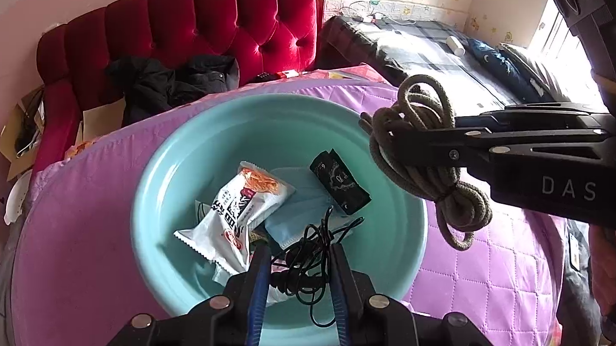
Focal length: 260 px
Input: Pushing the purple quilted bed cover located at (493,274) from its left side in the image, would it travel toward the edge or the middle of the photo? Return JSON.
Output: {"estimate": "the edge"}
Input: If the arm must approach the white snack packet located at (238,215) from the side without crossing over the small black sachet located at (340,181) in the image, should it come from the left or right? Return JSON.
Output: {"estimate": "left"}
